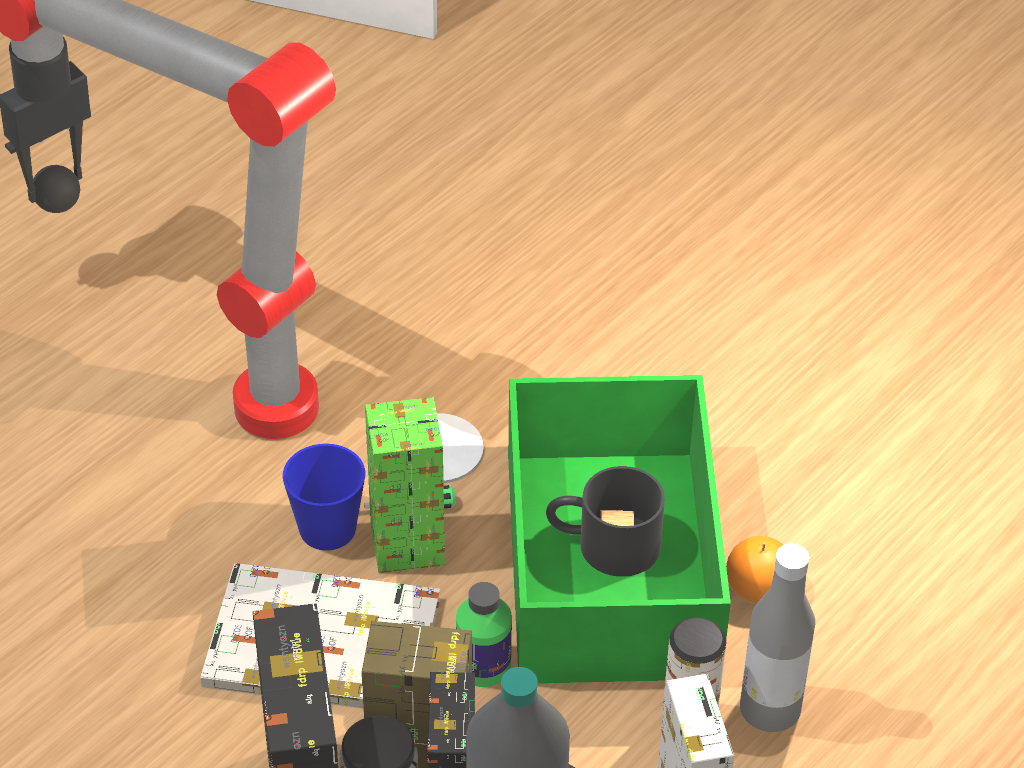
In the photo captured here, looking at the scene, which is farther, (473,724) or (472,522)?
(472,522)

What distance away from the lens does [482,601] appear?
232.6cm

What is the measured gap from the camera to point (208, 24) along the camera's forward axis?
3.10 metres

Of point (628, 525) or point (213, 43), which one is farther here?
point (628, 525)

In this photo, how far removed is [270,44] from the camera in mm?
3077

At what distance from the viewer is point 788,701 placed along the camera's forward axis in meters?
2.33

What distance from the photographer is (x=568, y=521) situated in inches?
99.92

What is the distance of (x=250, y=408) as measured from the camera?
2600 mm

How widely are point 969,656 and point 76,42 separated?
1386 millimetres

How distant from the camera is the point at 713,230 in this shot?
2.85m

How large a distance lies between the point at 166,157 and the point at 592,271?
0.54m

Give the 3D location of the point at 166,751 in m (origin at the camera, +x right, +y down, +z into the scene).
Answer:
(-0.331, 0.352, 2.339)

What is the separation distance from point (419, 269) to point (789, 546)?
0.73m

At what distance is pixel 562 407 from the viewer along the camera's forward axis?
254.2 centimetres

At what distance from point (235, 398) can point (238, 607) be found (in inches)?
10.69

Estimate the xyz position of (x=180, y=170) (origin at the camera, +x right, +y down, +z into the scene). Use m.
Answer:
(-0.395, -0.255, 2.912)

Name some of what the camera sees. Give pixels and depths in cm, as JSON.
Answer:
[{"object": "box", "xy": [405, 484], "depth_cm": 239.8}, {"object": "bottle", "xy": [779, 646], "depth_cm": 226.4}]
